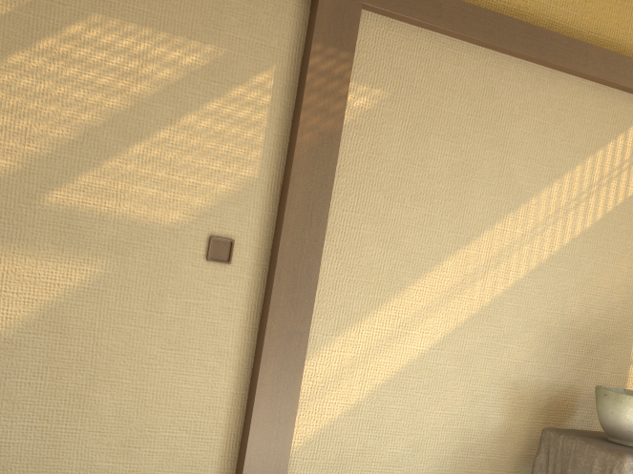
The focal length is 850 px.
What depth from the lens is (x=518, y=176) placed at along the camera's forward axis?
12.7 ft

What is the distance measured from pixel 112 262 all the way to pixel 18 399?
59cm

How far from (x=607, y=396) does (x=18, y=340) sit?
2.40 metres

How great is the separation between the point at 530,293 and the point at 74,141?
212 centimetres

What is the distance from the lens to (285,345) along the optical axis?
132 inches

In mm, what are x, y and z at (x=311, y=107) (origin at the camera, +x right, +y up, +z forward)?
(-18, 512, 3387)

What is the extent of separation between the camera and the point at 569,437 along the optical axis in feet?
11.9

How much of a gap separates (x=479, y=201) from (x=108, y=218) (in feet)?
5.36

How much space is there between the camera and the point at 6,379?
3.02 m

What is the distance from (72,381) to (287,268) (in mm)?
920

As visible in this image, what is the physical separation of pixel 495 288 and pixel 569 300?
426mm

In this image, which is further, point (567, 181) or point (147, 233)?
point (567, 181)

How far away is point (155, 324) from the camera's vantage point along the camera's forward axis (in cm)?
323

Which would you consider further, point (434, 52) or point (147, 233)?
point (434, 52)

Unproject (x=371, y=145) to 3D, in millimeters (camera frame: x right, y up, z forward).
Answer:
(233, 383, 3577)

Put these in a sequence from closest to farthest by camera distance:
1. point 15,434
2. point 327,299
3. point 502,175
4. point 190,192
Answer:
point 15,434, point 190,192, point 327,299, point 502,175

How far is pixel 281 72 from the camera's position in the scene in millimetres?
3419

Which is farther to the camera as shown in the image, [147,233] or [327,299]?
[327,299]

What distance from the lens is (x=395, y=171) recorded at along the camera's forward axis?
3.62 m

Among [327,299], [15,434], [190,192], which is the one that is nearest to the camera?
[15,434]

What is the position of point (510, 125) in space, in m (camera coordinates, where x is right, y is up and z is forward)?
(0.88, 0.50, 3.85)

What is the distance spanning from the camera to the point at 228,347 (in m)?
3.35

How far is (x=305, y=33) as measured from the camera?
346cm
